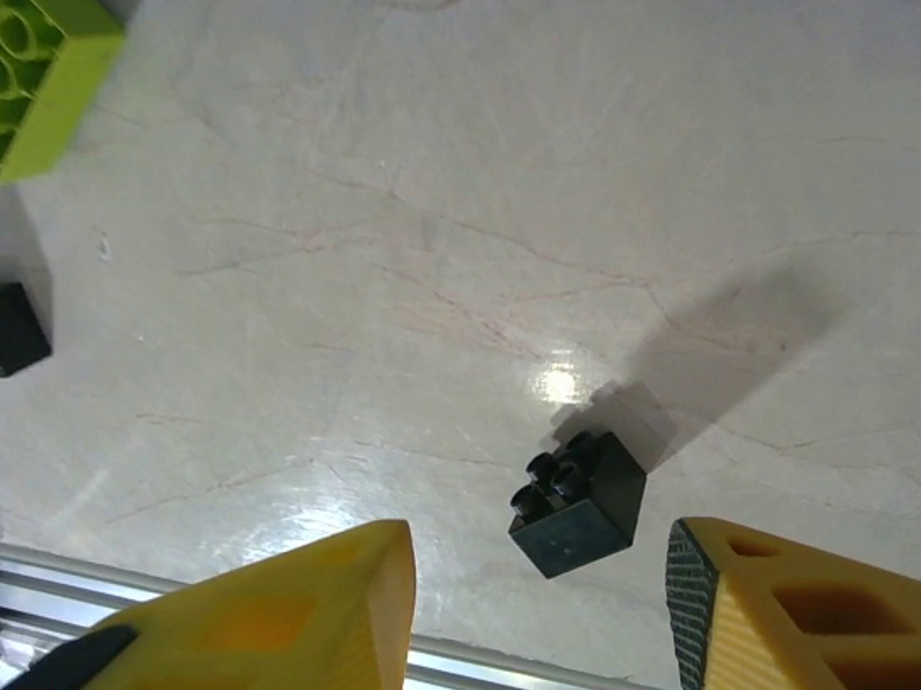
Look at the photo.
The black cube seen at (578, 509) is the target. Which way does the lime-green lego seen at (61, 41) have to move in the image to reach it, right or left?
right
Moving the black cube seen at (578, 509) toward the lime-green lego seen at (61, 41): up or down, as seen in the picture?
up
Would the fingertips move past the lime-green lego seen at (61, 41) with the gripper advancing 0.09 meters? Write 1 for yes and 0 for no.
0
